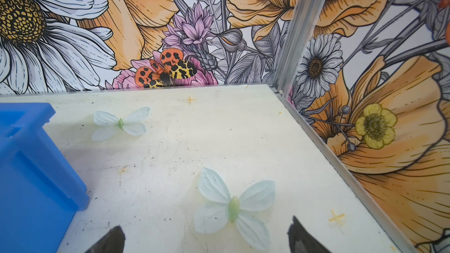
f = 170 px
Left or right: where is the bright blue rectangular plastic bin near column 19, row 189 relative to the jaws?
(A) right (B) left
(B)

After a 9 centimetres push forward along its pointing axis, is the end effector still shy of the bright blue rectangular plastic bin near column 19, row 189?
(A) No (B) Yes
(A)

